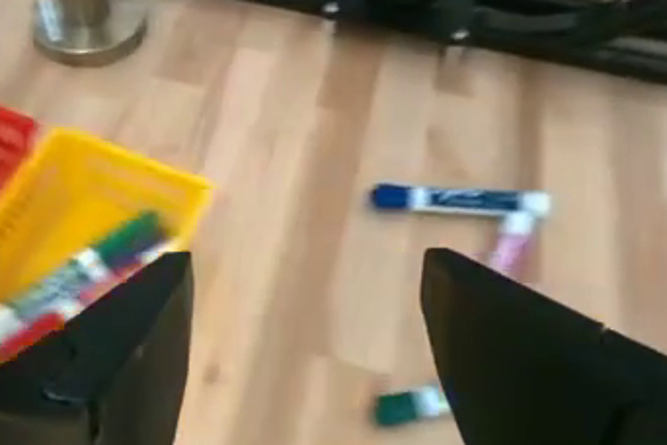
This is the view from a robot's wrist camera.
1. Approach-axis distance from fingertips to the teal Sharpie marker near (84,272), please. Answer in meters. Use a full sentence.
The along-axis distance from the fingertips to the teal Sharpie marker near (84,272) works out to 0.250 m.
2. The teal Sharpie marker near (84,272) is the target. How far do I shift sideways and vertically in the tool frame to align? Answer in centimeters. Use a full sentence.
It's 11.7 cm to the left and 13.7 cm down in the gripper's frame.
